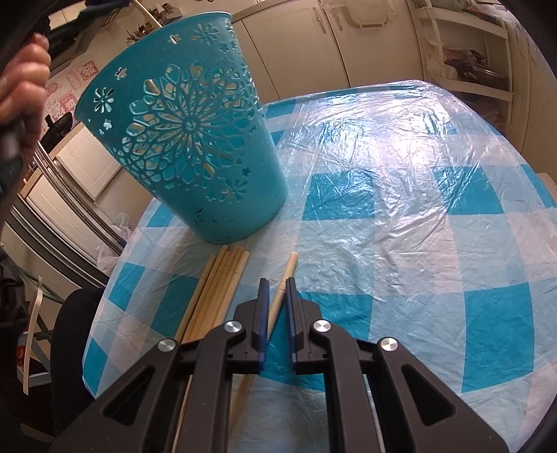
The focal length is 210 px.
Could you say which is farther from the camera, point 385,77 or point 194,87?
point 385,77

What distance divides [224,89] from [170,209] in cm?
9.6

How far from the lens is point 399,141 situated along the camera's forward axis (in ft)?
0.580

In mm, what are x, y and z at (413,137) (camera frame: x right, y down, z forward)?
(139, -100, 173)

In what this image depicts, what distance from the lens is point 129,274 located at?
0.206 meters

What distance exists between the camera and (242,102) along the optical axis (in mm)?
112

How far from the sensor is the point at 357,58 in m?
0.644

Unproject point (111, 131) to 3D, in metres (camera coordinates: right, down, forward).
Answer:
(-0.094, -0.058, 0.083)

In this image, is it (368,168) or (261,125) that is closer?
(261,125)

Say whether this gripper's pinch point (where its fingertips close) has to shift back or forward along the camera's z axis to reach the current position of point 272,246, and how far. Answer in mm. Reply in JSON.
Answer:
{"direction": "forward", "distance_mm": 28}

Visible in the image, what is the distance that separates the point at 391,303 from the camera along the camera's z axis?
100 mm

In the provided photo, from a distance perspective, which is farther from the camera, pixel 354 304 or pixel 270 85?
pixel 270 85

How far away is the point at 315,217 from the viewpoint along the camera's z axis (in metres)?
0.159

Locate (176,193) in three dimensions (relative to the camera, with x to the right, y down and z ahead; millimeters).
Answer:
(-67, -26, 127)

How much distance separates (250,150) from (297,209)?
6.3cm

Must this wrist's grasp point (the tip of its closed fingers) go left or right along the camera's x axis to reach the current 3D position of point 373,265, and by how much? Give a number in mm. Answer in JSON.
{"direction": "right", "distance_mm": 56}

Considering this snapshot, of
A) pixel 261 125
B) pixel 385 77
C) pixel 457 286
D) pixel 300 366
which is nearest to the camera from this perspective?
pixel 300 366

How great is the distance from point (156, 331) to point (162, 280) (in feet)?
0.171

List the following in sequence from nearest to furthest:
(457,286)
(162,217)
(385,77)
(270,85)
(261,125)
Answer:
(457,286)
(261,125)
(162,217)
(385,77)
(270,85)

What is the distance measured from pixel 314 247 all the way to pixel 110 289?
0.836 ft

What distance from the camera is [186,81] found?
0.266ft

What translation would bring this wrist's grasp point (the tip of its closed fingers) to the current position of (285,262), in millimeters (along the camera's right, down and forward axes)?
(4, -17, 15)

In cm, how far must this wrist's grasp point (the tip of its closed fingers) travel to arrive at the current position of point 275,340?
3.1

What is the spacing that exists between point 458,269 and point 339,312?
3.03 inches

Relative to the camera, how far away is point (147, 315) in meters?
0.158

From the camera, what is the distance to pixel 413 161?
15.4 centimetres
